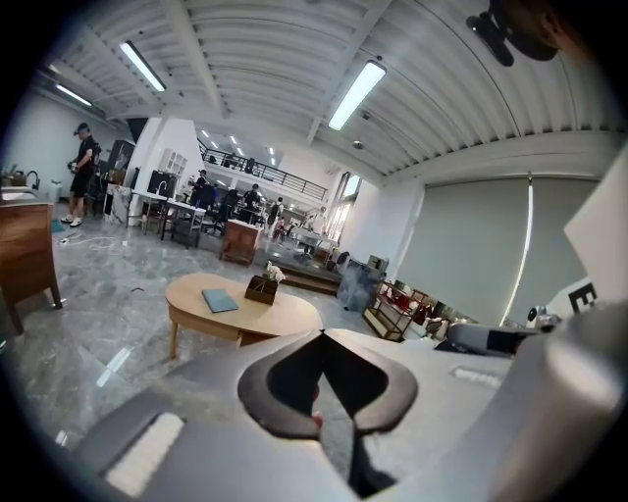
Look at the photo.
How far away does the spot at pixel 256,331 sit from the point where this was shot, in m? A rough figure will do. Roughly 0.65 metres from the viewpoint.
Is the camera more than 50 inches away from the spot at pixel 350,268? Yes.
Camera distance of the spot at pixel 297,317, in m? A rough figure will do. 0.90 metres.
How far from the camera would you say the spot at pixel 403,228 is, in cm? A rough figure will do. The depth is 223 centimetres.
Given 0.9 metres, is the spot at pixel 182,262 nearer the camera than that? No.
